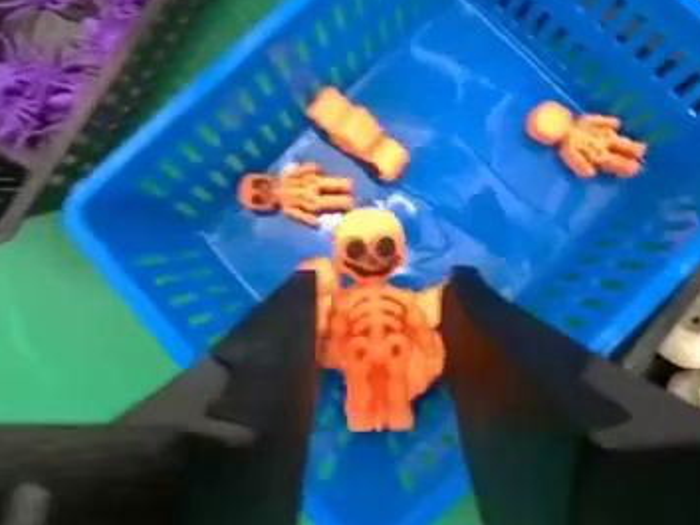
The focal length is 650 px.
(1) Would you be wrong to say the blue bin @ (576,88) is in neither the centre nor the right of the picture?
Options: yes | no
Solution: yes
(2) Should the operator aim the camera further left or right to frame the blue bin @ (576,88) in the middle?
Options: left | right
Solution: right
